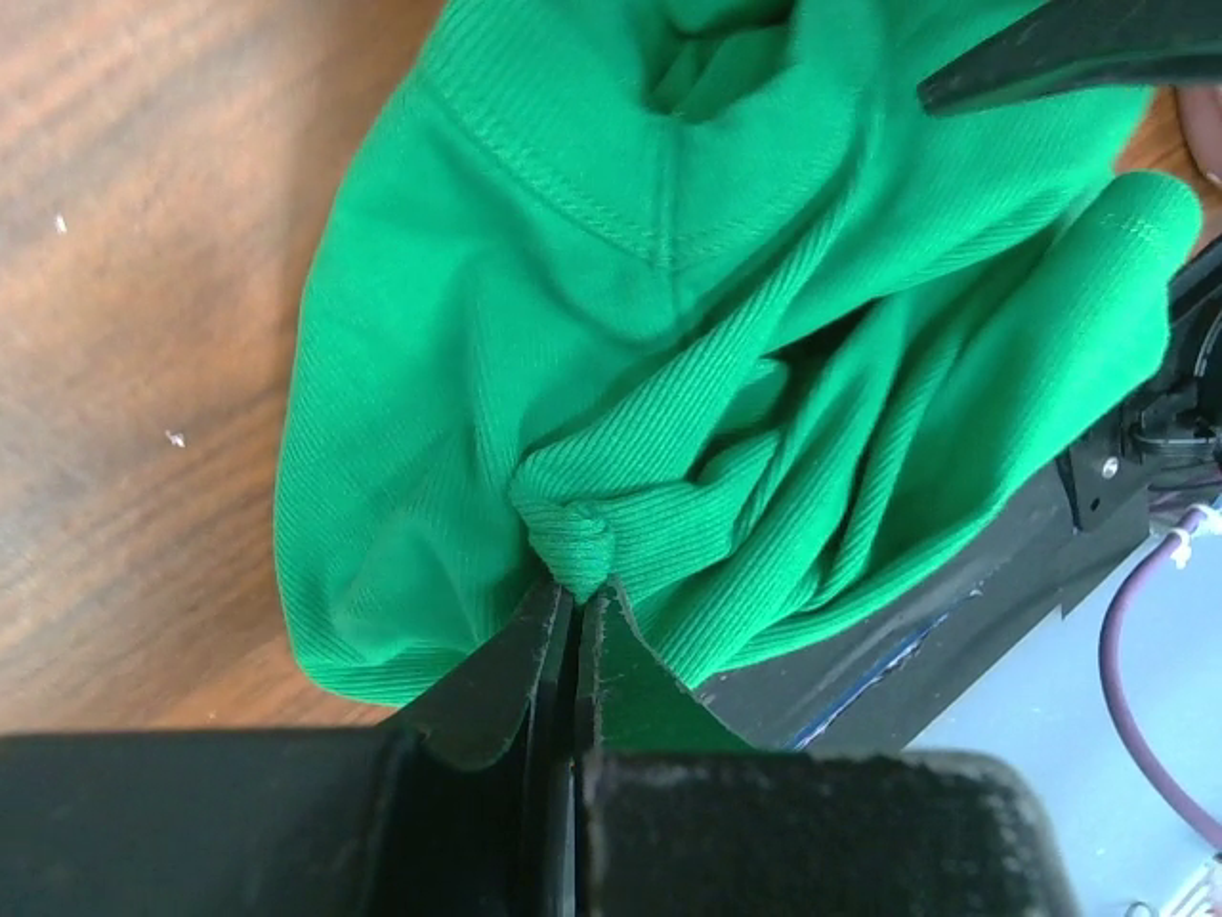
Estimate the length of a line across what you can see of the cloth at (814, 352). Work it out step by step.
Real size ≈ 20.0 cm
Edge pixels: (298, 352), (1161, 352)
Apparent size = 1161 - 298 = 863 px
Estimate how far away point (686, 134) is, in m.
0.147
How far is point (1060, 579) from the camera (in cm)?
34.1
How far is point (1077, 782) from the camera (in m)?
0.413
